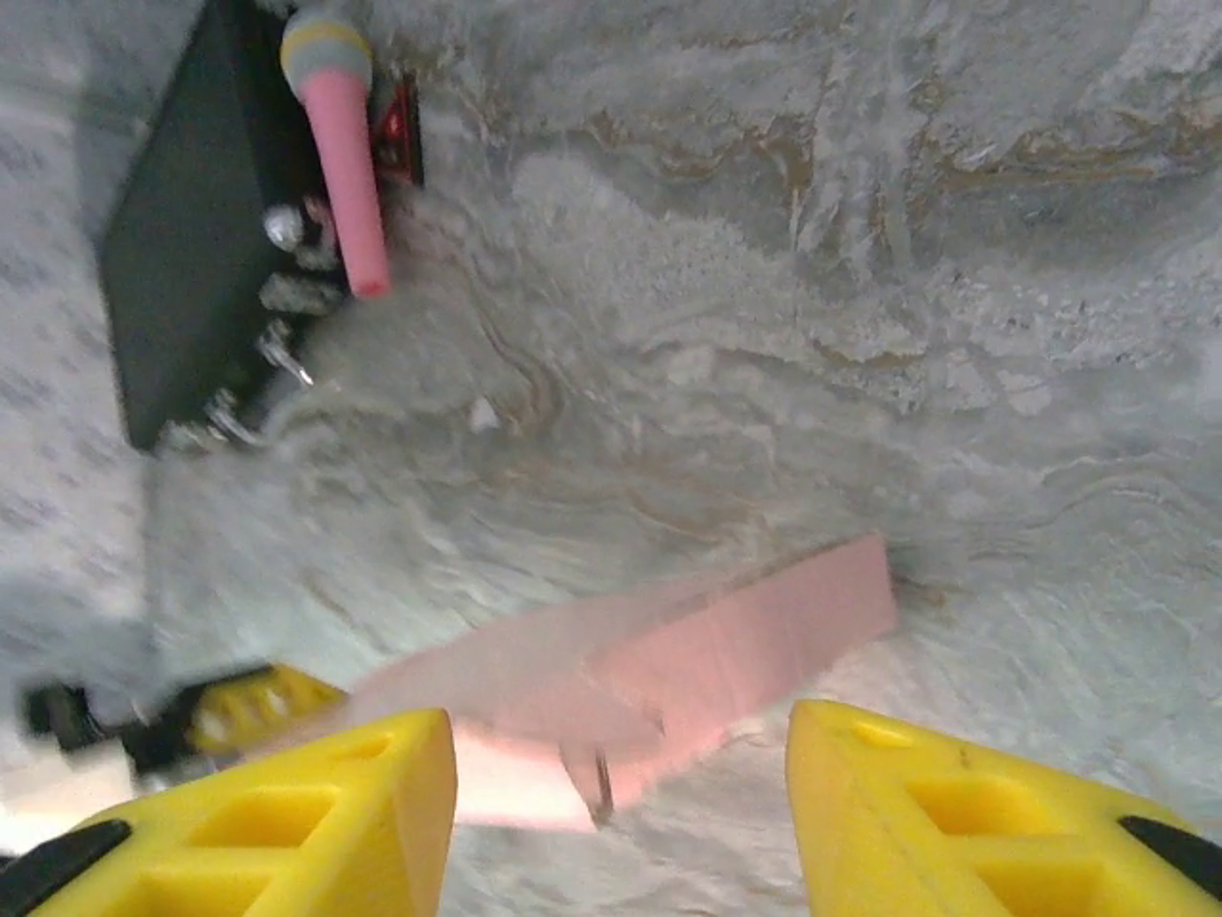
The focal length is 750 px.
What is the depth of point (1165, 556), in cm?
20.0
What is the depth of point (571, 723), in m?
0.150
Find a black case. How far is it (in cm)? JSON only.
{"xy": [197, 281], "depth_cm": 48.0}
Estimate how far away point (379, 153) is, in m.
0.443
